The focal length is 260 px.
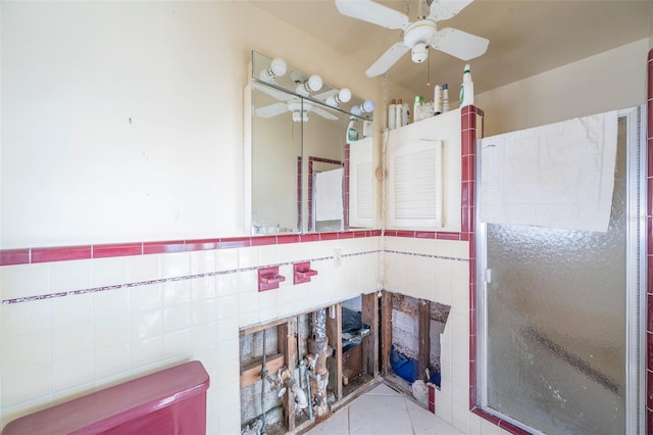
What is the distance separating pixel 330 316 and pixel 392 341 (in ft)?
2.04

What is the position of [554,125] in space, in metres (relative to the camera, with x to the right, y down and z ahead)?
(1.00, -0.40, 1.14)

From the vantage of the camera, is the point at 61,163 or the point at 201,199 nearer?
the point at 61,163

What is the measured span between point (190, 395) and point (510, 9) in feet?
7.09

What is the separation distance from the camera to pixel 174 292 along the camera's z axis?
1.04 metres

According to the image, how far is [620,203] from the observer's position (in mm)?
1013

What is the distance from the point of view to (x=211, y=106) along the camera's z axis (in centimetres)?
116

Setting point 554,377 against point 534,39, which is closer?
point 554,377

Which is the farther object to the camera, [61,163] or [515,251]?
[515,251]

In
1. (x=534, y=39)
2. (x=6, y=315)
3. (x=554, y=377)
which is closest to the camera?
(x=6, y=315)

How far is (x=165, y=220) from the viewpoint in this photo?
1.04 metres

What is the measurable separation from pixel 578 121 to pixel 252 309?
1634 millimetres

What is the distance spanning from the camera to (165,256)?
1017 millimetres

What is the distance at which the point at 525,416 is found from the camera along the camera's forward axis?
49.6 inches

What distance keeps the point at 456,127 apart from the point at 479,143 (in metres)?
0.15

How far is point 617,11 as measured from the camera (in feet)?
4.20

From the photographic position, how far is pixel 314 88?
1380 millimetres

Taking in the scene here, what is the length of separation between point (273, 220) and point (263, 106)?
1.81 feet

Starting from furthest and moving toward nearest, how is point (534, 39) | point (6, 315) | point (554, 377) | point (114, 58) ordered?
1. point (534, 39)
2. point (554, 377)
3. point (114, 58)
4. point (6, 315)

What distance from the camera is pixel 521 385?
1277 mm

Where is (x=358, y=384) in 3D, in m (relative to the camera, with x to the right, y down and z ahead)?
(0.22, 1.14, 1.78)

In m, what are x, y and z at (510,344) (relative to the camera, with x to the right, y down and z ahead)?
(0.93, 0.64, 1.32)

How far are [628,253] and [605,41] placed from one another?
1314 mm
